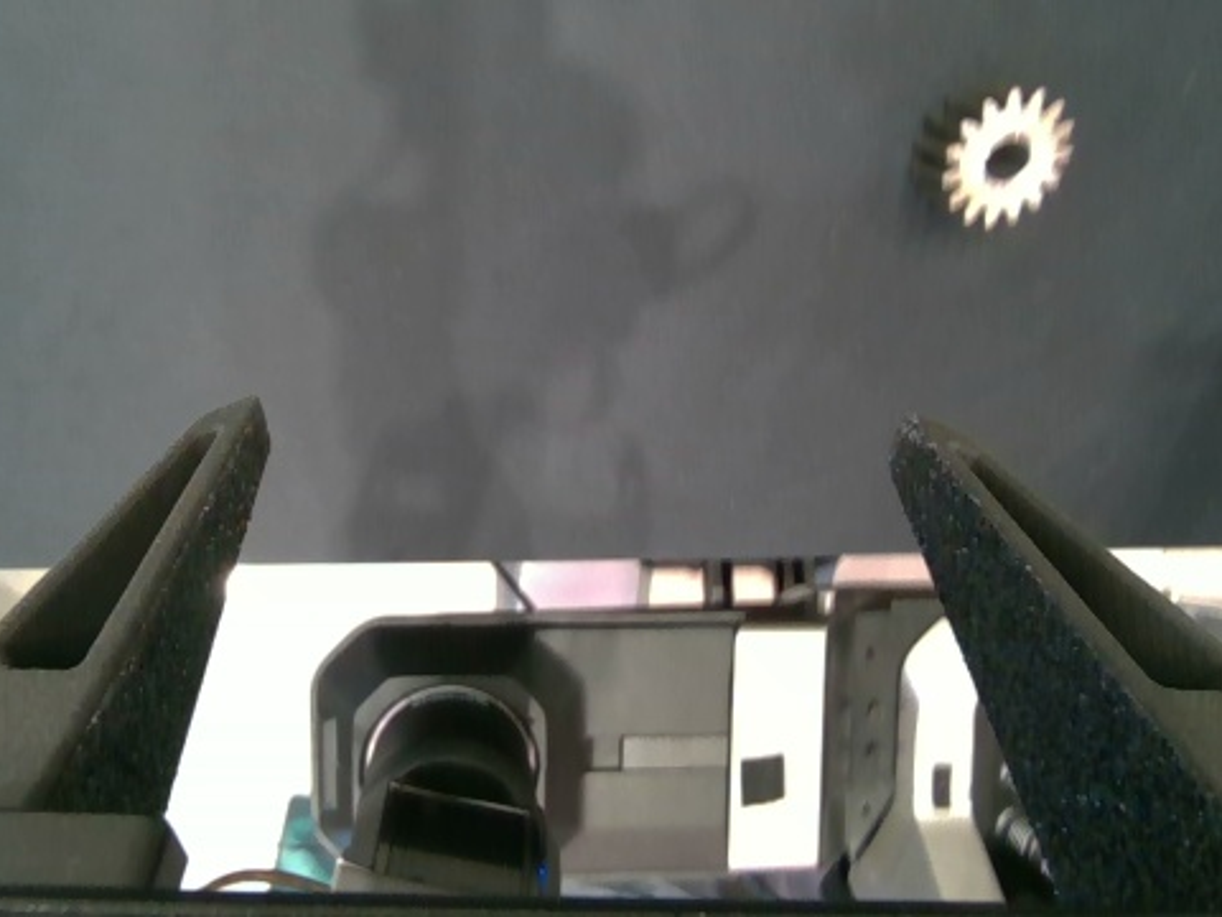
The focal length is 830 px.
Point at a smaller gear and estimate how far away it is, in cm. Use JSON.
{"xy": [996, 149], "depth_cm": 28.1}
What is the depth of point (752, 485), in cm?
36.2
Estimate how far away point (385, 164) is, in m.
0.289
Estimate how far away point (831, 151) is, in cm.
29.1
